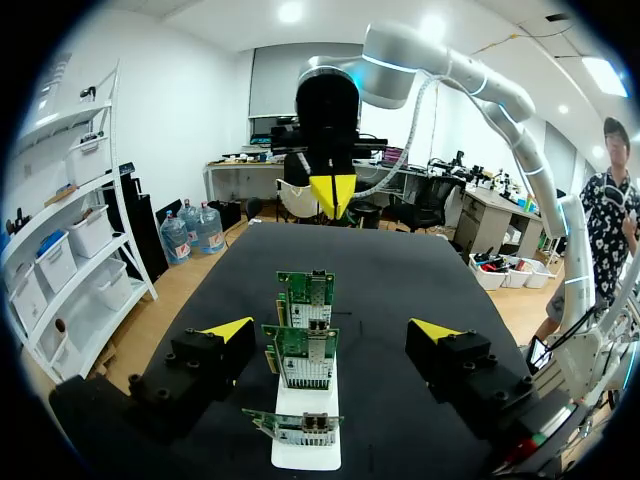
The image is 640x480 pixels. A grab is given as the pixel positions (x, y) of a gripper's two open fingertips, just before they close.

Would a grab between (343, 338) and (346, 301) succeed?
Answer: No

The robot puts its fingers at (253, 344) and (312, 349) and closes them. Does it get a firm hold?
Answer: No

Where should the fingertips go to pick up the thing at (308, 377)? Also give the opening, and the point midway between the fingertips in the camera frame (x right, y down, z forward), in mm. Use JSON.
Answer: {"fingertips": [[258, 333], [343, 343]], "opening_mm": 78, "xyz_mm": [-27, 85, 174]}

